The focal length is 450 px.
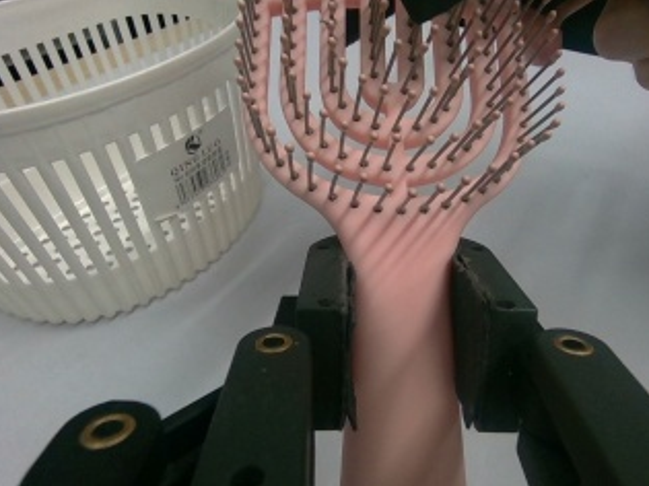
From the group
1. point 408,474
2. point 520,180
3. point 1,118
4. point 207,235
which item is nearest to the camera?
point 408,474

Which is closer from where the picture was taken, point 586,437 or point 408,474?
point 586,437

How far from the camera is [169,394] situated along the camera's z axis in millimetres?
181

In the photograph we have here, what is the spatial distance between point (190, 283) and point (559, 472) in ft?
0.617

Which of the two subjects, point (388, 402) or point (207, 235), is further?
point (207, 235)

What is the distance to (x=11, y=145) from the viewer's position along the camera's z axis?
13.9 cm

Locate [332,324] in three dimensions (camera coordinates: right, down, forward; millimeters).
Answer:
(2, 14, 76)

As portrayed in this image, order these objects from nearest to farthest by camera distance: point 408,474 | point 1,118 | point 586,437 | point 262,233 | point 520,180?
point 586,437, point 408,474, point 1,118, point 262,233, point 520,180

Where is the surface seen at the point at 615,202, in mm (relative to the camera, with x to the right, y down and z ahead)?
(173, -24, 254)

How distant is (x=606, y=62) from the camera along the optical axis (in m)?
0.387

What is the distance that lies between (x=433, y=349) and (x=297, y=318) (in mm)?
29

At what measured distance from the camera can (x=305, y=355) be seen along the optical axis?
0.069 m

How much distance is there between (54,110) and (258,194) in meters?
0.124

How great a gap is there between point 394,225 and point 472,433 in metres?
0.117

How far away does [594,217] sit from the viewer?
0.246 meters

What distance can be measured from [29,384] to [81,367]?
1.9cm

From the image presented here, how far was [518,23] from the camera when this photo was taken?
0.090 meters

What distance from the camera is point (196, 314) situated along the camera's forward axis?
0.684 ft

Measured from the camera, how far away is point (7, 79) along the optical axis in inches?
8.47

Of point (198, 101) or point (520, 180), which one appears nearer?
point (198, 101)

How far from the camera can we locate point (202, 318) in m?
0.207

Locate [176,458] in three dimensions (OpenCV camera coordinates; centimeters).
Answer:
(-2.1, 3.1, 6.6)

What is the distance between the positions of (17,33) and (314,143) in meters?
0.195
